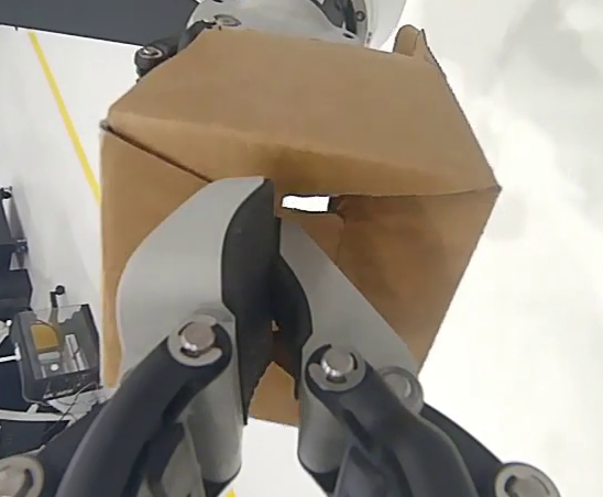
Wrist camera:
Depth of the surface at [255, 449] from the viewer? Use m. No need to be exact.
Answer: 1.89 m
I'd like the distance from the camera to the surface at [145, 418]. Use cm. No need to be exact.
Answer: 8 cm
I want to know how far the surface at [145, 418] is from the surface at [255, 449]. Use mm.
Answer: 1942 mm
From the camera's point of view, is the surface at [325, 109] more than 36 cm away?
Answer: no
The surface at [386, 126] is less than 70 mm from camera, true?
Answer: no
